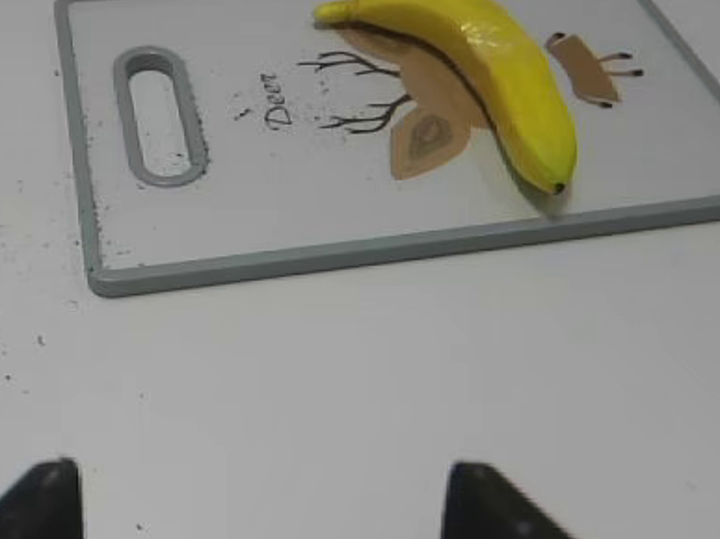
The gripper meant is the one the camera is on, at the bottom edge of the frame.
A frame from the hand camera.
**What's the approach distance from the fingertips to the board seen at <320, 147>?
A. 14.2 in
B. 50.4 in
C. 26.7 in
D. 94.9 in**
A

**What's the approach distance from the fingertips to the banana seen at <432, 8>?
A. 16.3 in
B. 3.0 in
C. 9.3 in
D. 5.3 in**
A

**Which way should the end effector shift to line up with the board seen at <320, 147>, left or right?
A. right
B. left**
A

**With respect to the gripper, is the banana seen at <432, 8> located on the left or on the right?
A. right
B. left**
A

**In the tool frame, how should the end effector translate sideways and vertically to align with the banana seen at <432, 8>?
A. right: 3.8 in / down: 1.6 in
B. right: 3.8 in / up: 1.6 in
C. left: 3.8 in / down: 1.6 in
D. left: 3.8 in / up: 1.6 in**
B

